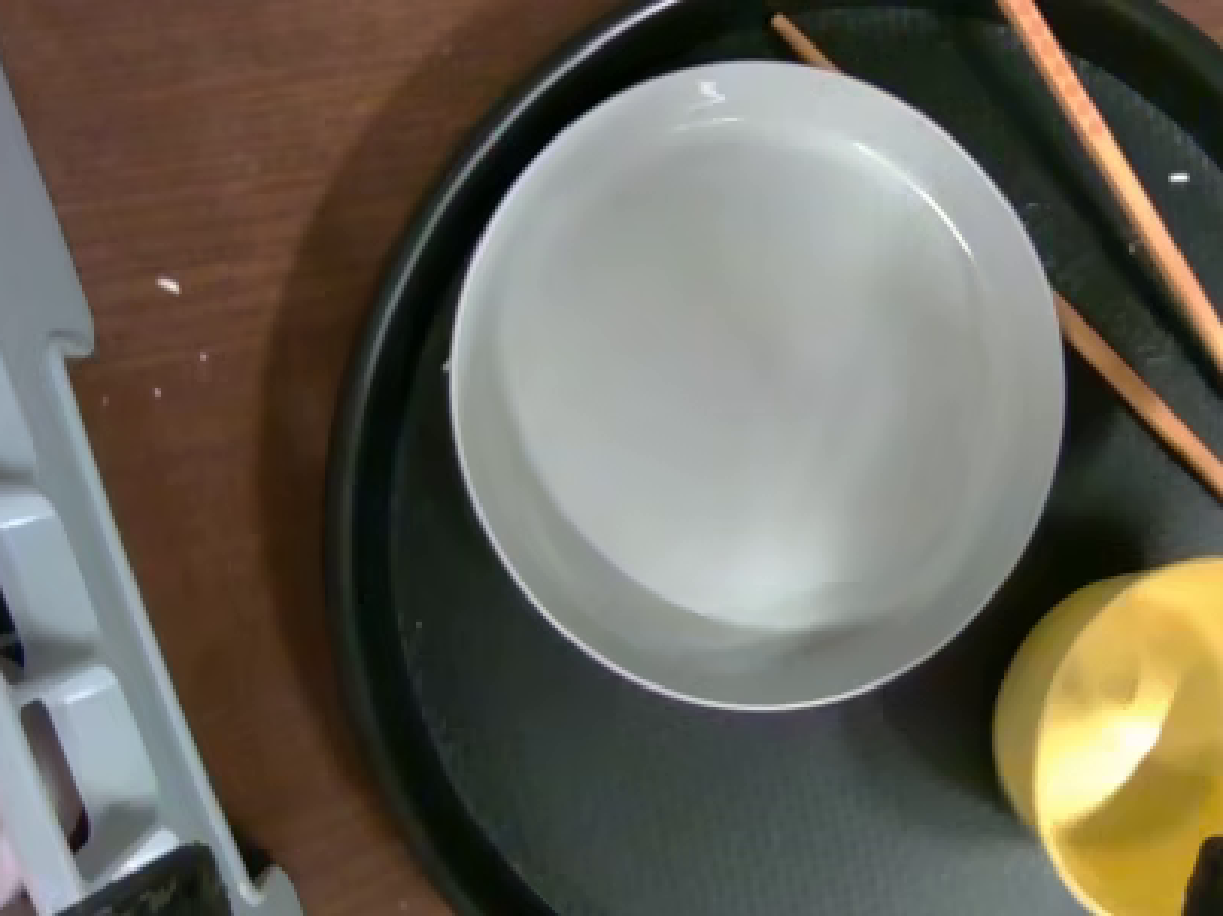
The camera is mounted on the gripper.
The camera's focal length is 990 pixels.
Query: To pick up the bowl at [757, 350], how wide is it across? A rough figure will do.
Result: 18 cm
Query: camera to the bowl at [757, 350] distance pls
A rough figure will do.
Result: 30 cm
